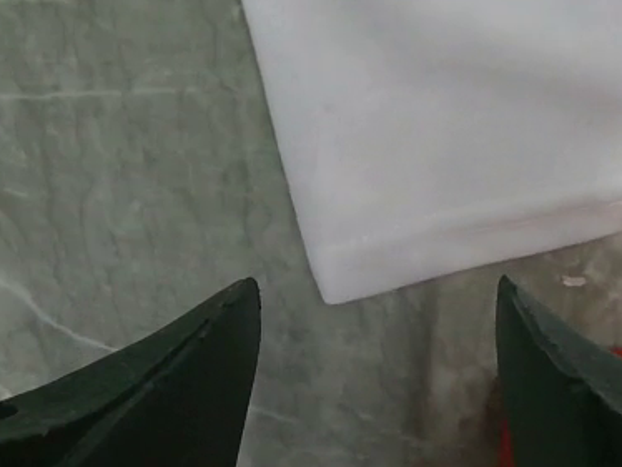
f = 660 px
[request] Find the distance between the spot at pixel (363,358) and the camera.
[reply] About 20.6 centimetres.
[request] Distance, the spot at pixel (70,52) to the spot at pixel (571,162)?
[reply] About 13.6 centimetres.
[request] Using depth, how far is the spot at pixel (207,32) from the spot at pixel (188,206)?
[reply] About 4.7 centimetres.
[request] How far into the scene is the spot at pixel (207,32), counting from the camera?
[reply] About 16.6 centimetres.
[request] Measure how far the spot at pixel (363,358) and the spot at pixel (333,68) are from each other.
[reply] About 9.0 centimetres.
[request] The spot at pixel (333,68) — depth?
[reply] About 16.9 centimetres.
